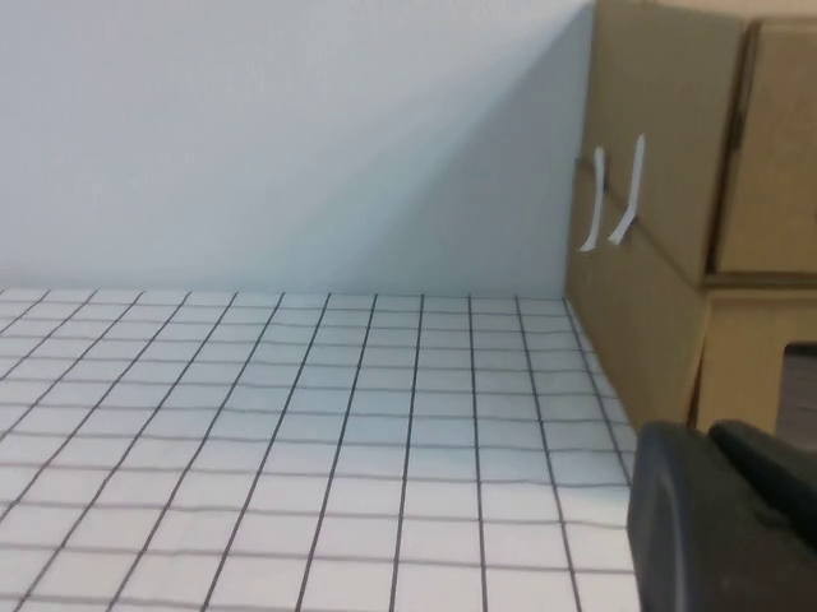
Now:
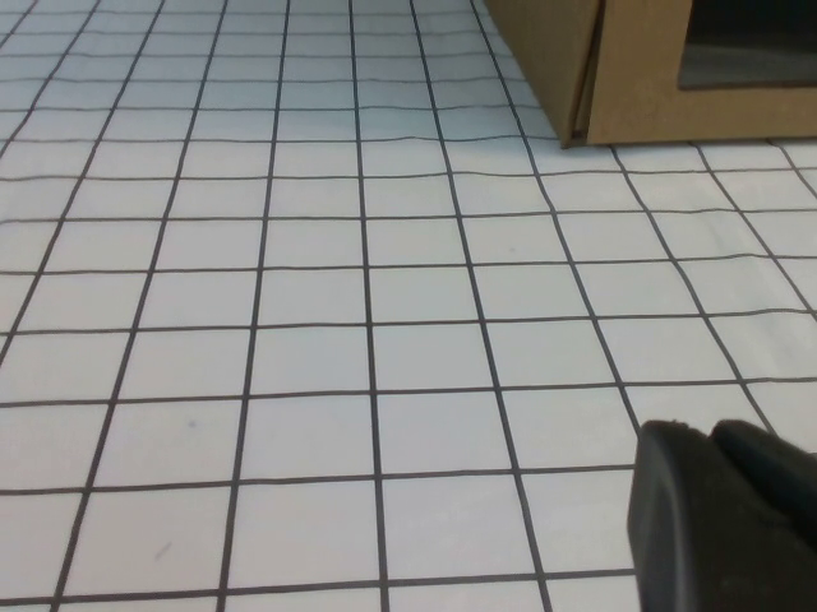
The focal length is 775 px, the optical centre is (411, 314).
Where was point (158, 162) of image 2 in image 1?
[307, 496]
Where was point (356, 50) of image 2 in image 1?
[476, 386]
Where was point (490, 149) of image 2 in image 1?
[599, 497]
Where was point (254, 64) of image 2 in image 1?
[389, 398]
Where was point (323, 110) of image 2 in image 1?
[448, 447]
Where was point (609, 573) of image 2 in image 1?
out of view
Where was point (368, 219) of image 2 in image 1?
[487, 568]
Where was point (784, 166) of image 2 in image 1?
out of view
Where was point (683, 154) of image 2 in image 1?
hidden
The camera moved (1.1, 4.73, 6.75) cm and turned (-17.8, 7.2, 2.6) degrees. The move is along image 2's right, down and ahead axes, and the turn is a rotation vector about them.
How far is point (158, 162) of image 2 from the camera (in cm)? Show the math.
Same point in image 1: (307, 496)
Lens distortion: small
Corrected for the turn = (307, 496) rotated by (17.8, -7.2, -2.6) degrees = (212, 260)
Disparity in y = 260 − 162 = 98 px
Pixels from centre = 260 − 314 = -54 px
Depth = (focal length × move down − pixels from centre × move ahead) ÷ disparity = (775 × 4.73 − (-54) × 6.75) ÷ 98 = (3665.75 − (-364.5)) ÷ 98 = 4030.25 ÷ 98 = 41.1 cm
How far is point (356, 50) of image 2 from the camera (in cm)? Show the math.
Same point in image 1: (476, 386)
Lens distortion: small
Corrected for the turn = (476, 386) rotated by (17.8, -7.2, -2.6) degrees = (376, 141)
Disparity in y = 141 − 50 = 91 px
Pixels from centre = 141 − 314 = -173 px
Depth = (focal length × move down − pixels from centre × move ahead) ÷ disparity = (775 × 4.73 − (-173) × 6.75) ÷ 91 = (3665.75 − (-1167.75)) ÷ 91 = 4833.5 ÷ 91 = 53.1 cm
